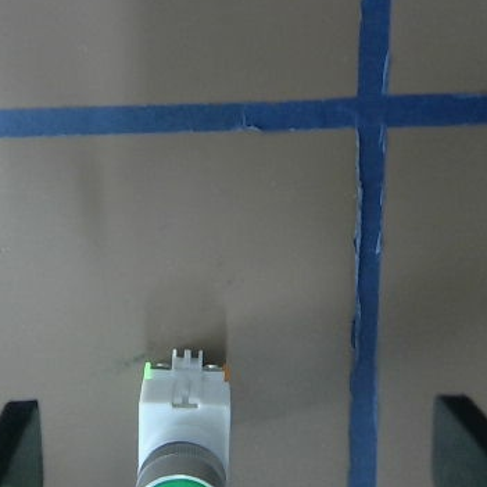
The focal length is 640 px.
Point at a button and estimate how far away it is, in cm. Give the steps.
Location: (181, 437)
Edges: (139, 429), (229, 434)
Span in pixels = √((229 − 139)² + (434 − 429)²) = 90 px
Real span ≈ 2.9 cm
Distance = focal length × real span / span in pixels = 640 × 2.9 / 90 = 20.6 cm
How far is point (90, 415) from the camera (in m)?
0.247
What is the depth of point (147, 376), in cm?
22.2
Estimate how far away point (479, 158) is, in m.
0.216
